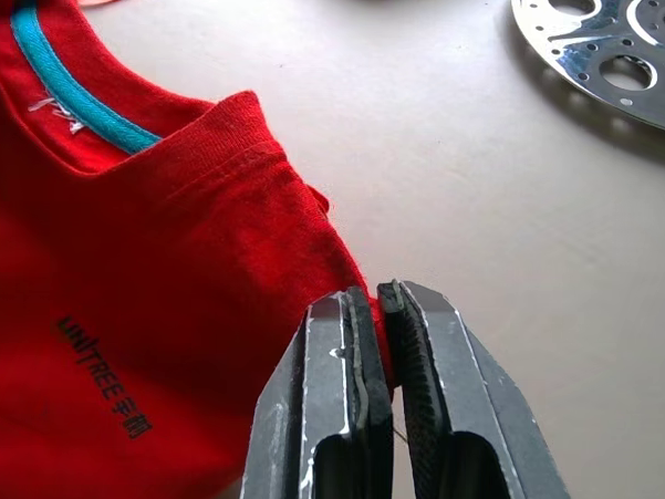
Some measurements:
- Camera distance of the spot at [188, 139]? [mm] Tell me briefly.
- Measured from the camera, the spot at [188, 139] is 117mm away.
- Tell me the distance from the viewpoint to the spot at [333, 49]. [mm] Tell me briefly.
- The distance between the lens and the spot at [333, 49] is 268mm.
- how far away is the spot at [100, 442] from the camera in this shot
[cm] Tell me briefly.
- The spot at [100, 442] sits 13.2cm from the camera.
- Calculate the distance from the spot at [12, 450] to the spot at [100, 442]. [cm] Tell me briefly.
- The 3D distance between the spot at [12, 450] and the spot at [100, 442] comes to 3.0cm.
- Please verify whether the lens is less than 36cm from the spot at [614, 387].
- Yes.
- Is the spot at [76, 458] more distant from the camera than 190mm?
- No.
